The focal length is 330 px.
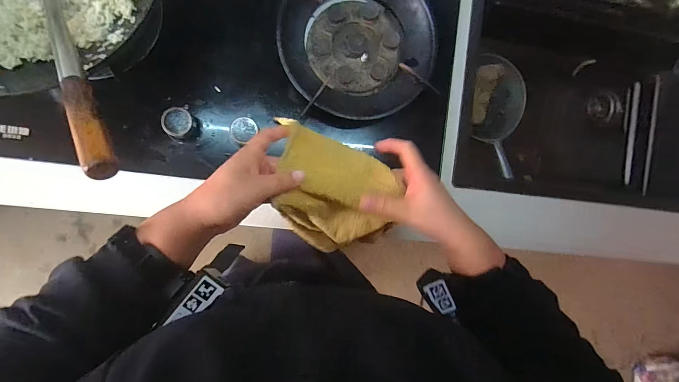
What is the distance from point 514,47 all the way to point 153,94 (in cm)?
78.0

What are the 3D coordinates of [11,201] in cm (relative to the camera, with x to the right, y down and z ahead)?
(-120.1, 4.0, 120.9)

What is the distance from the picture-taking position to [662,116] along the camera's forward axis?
0.839 metres

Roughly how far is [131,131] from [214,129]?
0.383ft

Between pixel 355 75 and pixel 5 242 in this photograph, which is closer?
pixel 355 75

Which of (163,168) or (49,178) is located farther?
(49,178)

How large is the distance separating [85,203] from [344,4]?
149.6 cm

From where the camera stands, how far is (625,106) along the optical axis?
2.916 feet

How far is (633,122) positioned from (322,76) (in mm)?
896

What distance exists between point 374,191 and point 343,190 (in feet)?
0.122

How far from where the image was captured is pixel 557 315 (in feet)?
1.136

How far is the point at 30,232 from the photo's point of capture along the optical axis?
1.232 m

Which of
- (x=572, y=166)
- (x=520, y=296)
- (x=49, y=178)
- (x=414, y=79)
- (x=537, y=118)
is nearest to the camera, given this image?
(x=520, y=296)

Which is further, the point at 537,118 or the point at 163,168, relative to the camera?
the point at 537,118

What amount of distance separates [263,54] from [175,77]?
138mm

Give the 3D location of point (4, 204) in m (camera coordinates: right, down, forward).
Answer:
(-1.212, 0.049, 1.193)

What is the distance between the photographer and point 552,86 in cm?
80.9

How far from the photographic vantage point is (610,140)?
937 mm

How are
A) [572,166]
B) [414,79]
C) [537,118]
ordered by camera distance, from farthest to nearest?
[572,166] > [537,118] > [414,79]

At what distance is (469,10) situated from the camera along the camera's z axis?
1.847 feet

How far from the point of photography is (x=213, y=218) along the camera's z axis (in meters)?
0.307

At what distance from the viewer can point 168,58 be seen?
0.497 m

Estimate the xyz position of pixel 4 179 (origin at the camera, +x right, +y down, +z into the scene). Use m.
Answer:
(-1.195, -0.042, 1.175)
